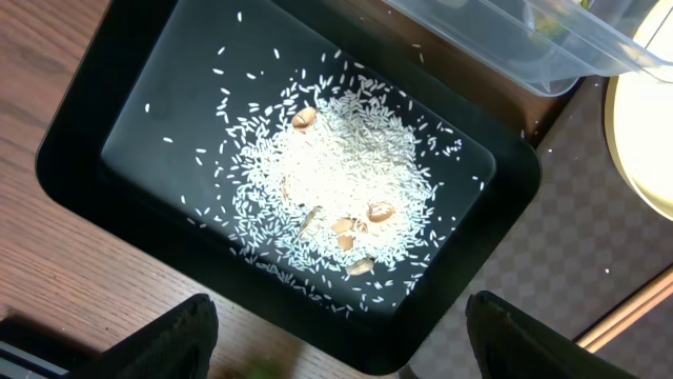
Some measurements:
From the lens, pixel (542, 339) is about 65 millimeters away.
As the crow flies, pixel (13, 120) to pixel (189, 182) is 129 millimeters.
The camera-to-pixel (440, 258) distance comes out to 258 millimeters.
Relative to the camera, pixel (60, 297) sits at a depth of 264 millimeters.
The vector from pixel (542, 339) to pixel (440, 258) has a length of 197 millimeters.
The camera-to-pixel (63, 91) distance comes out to 234 millimeters.
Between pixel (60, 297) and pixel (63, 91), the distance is 157 millimeters.
